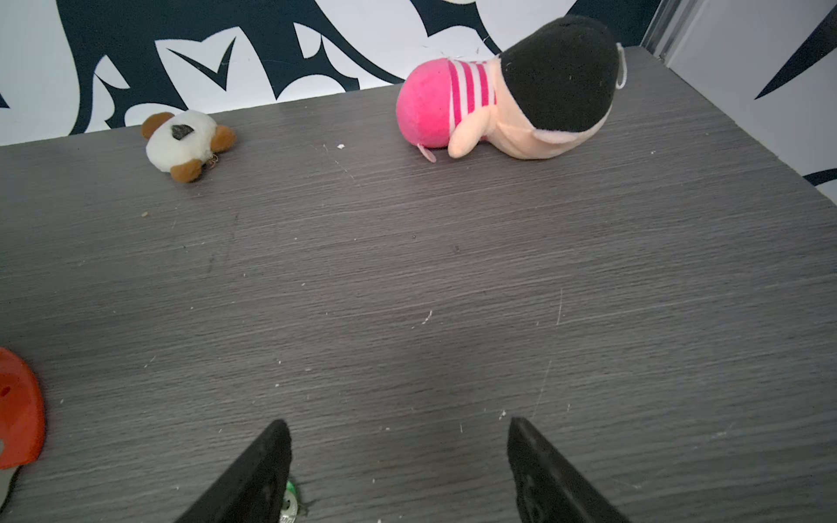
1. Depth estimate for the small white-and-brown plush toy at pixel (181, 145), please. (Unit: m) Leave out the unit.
0.302
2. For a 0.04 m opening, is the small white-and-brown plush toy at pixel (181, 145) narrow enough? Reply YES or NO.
NO
